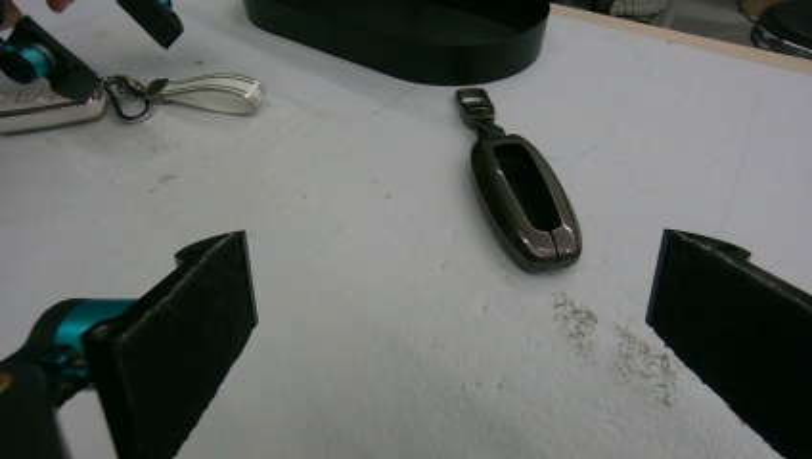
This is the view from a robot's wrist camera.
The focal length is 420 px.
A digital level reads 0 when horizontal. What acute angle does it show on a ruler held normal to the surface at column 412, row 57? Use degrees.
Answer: 4°.
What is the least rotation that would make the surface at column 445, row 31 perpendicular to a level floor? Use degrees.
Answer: 90°.
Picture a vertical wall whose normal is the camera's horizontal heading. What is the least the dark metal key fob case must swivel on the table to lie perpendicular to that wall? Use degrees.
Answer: 7°.
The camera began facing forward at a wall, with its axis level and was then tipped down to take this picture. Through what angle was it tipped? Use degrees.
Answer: 47°.
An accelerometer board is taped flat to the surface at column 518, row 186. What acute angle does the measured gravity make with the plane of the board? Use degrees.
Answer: 80°.
